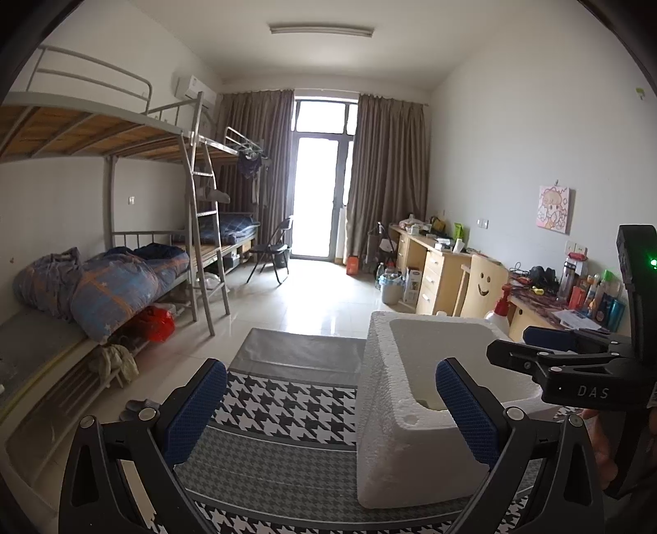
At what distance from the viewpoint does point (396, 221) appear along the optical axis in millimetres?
3654

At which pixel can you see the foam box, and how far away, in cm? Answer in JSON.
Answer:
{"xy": [390, 411], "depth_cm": 15.7}

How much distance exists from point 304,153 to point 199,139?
89.41 inches

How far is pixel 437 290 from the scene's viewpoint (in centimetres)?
184.2

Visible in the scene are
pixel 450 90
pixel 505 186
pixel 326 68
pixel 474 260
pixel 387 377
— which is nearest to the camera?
pixel 387 377

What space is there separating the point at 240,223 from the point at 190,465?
10.896 feet

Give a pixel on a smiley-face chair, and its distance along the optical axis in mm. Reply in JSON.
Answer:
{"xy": [485, 284], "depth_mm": 1147}

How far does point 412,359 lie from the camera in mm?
294

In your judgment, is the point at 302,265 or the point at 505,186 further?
the point at 302,265

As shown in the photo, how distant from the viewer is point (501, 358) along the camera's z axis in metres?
0.141

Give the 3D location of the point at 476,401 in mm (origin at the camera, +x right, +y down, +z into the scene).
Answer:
(52, 41, 72)

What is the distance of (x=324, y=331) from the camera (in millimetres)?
2040

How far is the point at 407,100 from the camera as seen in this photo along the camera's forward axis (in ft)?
9.933

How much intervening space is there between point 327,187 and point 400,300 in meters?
2.090

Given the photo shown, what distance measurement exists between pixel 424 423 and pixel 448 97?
12.494 ft

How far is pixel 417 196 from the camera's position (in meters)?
3.509

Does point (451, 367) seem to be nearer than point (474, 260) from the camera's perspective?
Yes

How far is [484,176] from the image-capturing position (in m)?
1.959

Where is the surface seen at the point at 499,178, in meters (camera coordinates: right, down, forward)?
(1.487, -0.948, 1.722)
